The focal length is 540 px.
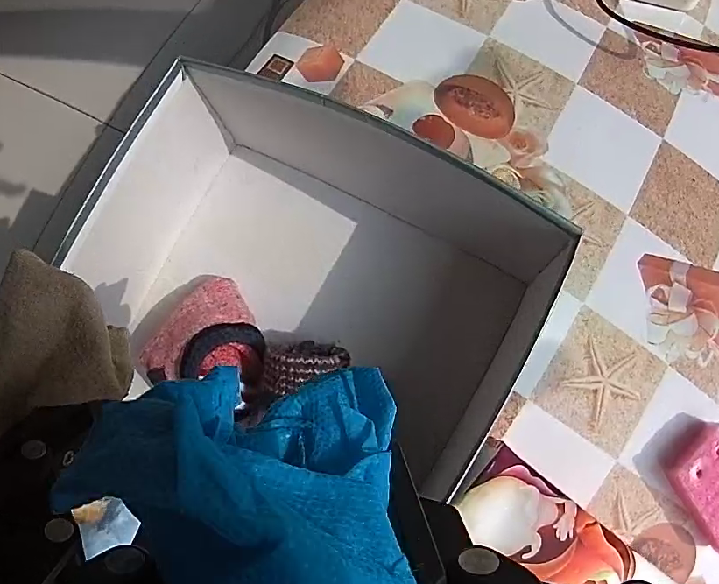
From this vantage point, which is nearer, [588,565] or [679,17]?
[588,565]

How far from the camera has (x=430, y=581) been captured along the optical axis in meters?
0.076

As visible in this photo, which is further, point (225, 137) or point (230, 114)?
point (225, 137)

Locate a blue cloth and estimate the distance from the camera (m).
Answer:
[289, 562], 0.066 m

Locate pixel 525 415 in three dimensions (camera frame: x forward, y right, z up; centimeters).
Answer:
(28.2, 9.2, -6.6)

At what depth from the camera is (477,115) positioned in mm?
317

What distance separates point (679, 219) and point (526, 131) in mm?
110

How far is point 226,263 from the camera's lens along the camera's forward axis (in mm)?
313

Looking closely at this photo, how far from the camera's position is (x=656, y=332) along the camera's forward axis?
0.924ft

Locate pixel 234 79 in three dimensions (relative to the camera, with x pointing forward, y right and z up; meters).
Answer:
(0.235, -0.057, 0.100)

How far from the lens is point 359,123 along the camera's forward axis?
225 mm

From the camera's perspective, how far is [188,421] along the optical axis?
83 millimetres

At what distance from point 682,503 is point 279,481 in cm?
28.8

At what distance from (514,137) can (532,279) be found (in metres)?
0.093

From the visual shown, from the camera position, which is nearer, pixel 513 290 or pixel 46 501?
pixel 46 501

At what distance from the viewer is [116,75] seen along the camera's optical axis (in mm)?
1004

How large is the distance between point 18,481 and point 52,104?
1.188 m

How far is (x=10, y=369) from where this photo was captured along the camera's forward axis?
5.08 inches
